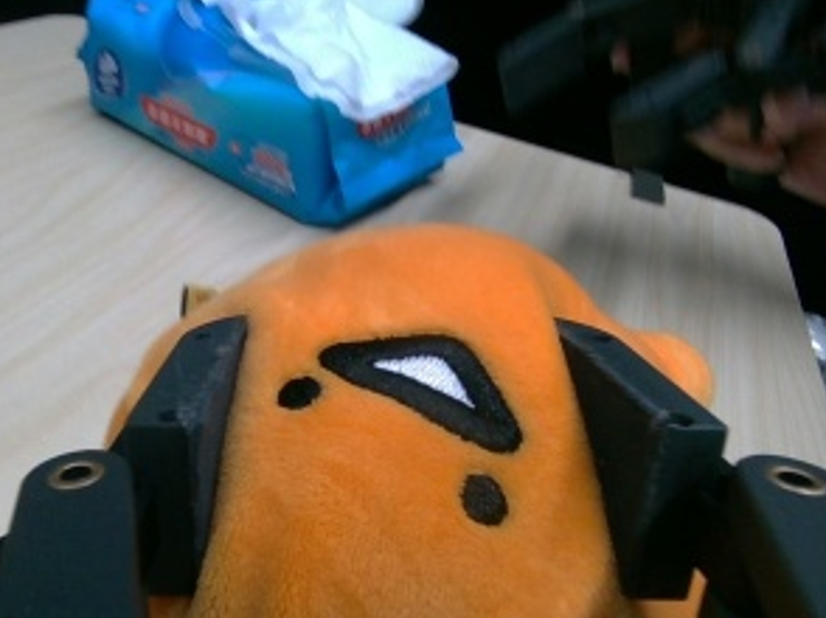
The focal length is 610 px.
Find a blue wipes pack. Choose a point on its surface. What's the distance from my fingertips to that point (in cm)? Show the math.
Where the fingertips would meet: pixel (391, 364), depth ≈ 11.4 cm
Blue wipes pack: pixel (184, 82), depth ≈ 31.5 cm
Ahead = object depth - fingertip depth = 31.5 - 11.4 = 20.1 cm
Right of the fingertips ≈ -9.0 cm
Down from the fingertips ≈ -13.2 cm
Straight-line distance = √(ahead² + right² + down²) = √(20.1² + (-9.0)² + (-13.2)²) = 25.7 cm
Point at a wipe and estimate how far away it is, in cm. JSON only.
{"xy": [363, 63], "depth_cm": 29.5}
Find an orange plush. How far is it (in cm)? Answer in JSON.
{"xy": [408, 543], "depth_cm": 6.3}
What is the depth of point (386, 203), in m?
0.340
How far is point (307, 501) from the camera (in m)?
0.065
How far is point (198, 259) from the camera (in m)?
0.276
